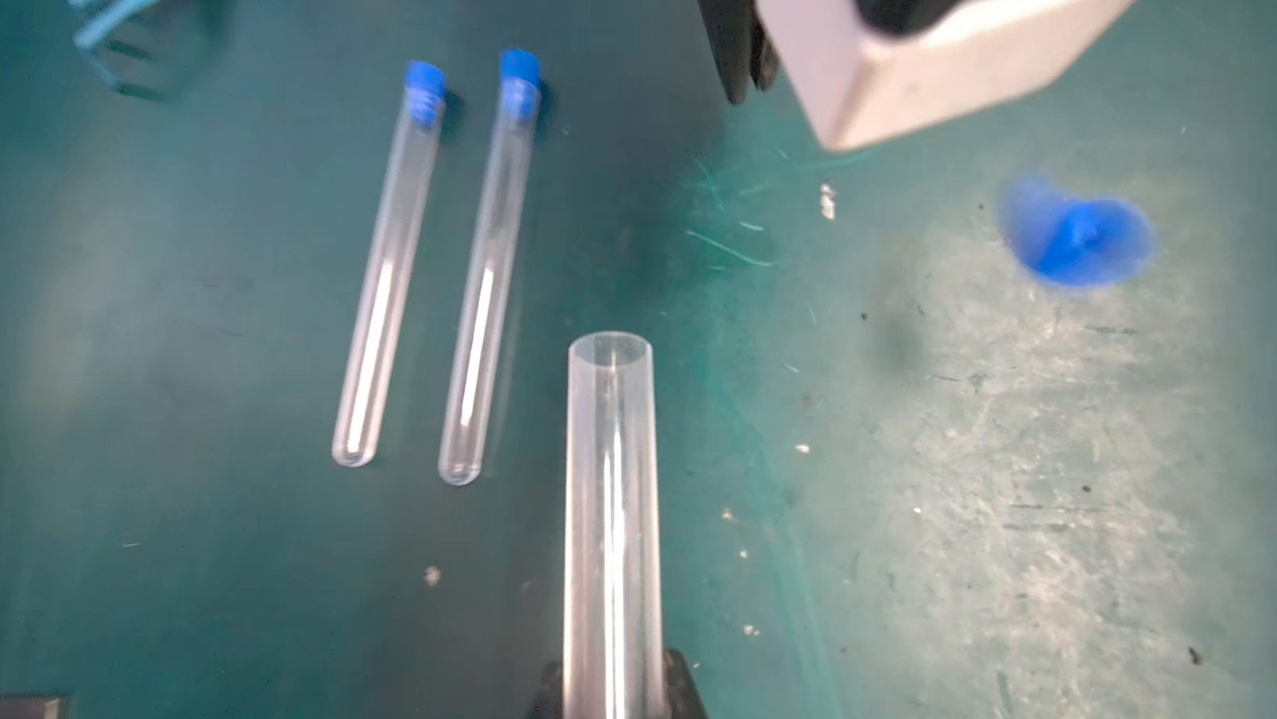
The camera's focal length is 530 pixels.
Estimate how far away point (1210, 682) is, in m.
0.132
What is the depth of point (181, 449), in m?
0.235
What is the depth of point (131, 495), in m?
0.239
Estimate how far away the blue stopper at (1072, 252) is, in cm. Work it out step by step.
Actual span ≈ 2.5 cm
Opposite edges: (1065, 284), (1086, 200)
Span in pixels = √((1086 - 1065)² + (284 - 200)²) = 87 px
Distance from the camera = focal length · actual span / span in pixels = 530 · 2.5 / 87 = 15.2 cm
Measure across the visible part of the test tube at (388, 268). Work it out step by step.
Actual span ≈ 15.6 cm
Opposite edges: (349, 466), (430, 64)
Span in pixels = √((430 - 349)² + (466 - 64)²) = 410 px
